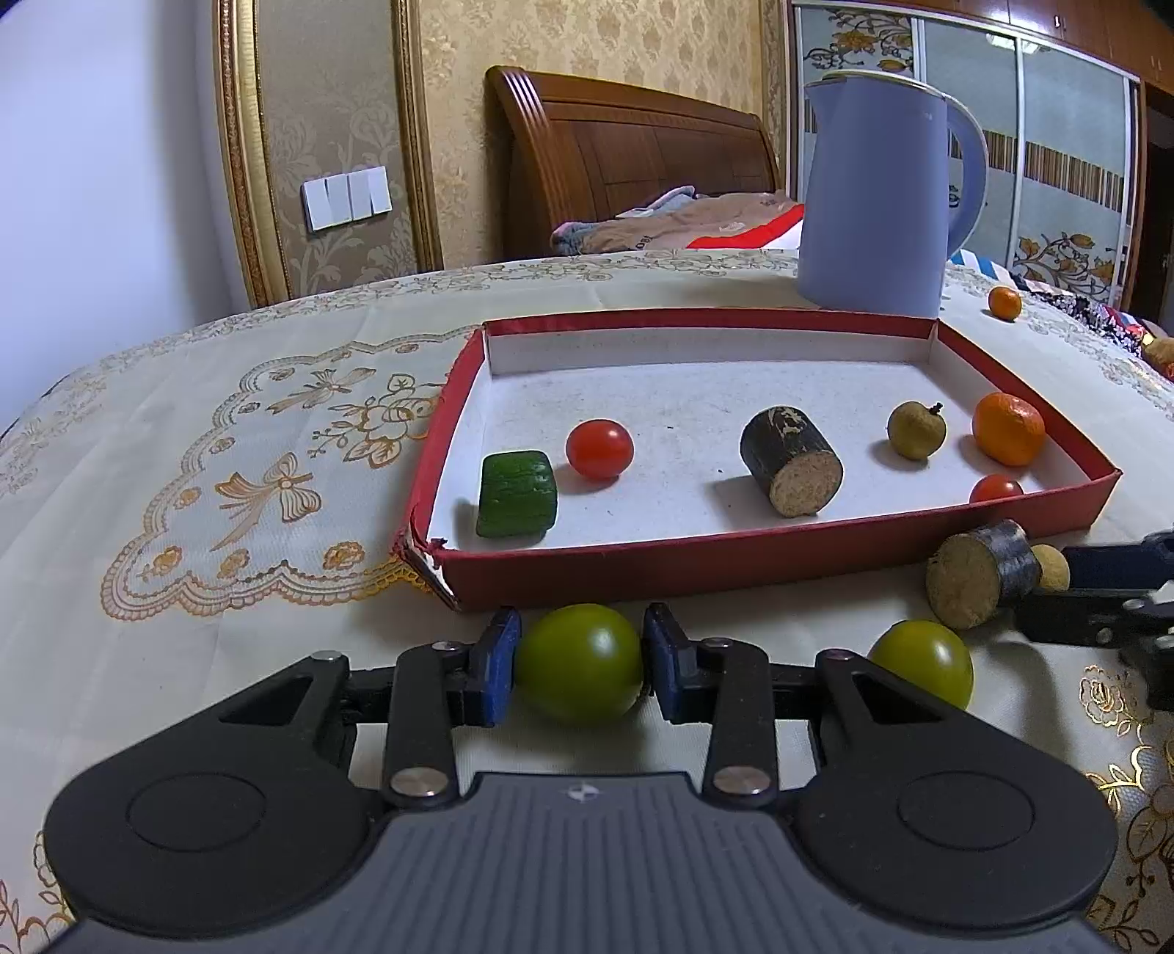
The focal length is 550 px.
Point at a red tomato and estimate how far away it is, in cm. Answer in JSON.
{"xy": [596, 445], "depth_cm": 22.5}
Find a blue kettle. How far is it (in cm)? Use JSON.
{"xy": [882, 233], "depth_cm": 38.9}
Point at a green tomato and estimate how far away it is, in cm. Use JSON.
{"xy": [577, 664], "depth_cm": 12.6}
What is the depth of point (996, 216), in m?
2.337
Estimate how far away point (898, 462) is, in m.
0.239
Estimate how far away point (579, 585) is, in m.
0.169
